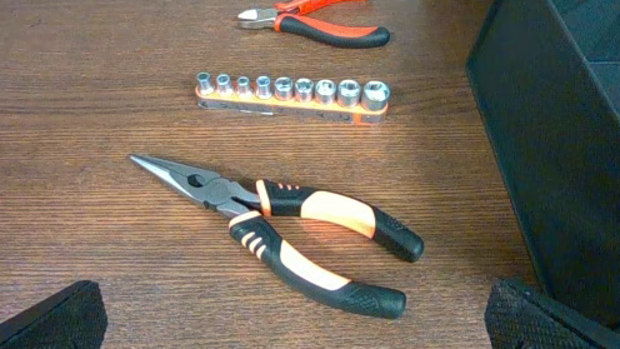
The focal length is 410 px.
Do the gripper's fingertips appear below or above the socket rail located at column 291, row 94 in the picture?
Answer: below
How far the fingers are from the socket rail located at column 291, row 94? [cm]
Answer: 17 cm
